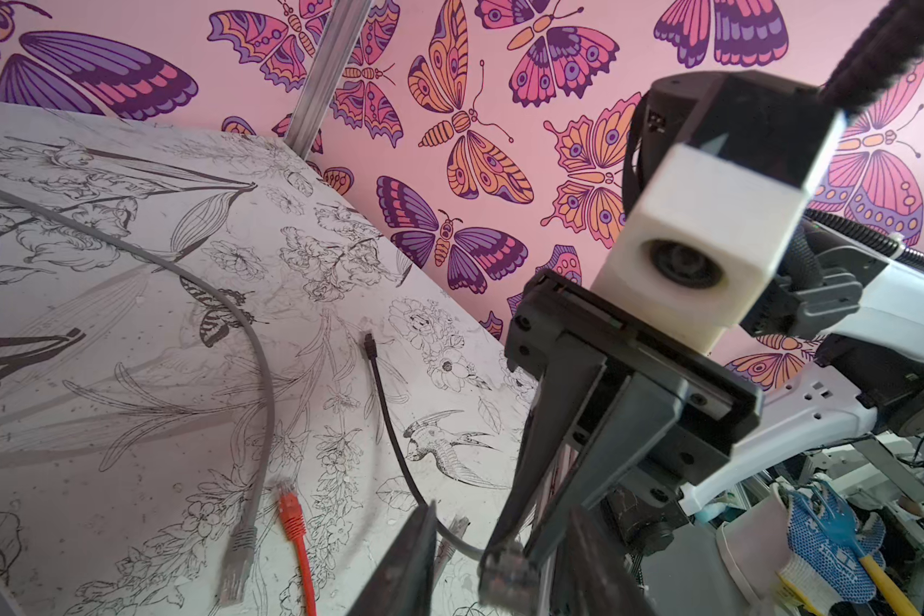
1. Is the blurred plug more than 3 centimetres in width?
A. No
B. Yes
A
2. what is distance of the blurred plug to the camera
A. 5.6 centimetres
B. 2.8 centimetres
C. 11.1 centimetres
C
